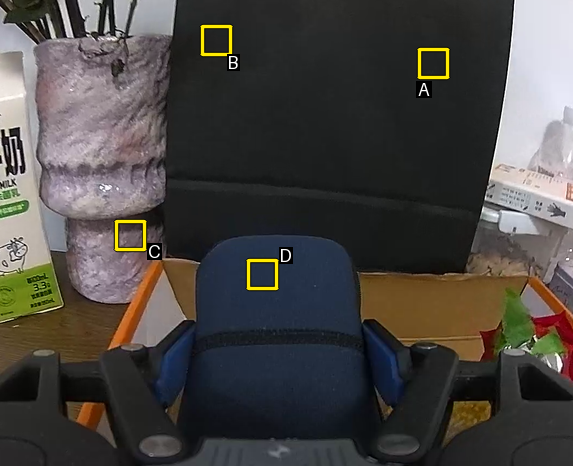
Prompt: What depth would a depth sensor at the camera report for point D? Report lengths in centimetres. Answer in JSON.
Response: {"answer_cm": 15.5}

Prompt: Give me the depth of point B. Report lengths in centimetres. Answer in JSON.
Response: {"answer_cm": 26.2}

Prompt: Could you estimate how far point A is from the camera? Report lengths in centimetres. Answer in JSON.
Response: {"answer_cm": 25.8}

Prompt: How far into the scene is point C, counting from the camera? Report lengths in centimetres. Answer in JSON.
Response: {"answer_cm": 33.8}

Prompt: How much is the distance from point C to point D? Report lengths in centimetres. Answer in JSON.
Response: {"answer_cm": 22.3}

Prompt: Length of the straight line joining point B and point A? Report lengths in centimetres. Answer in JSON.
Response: {"answer_cm": 15.6}

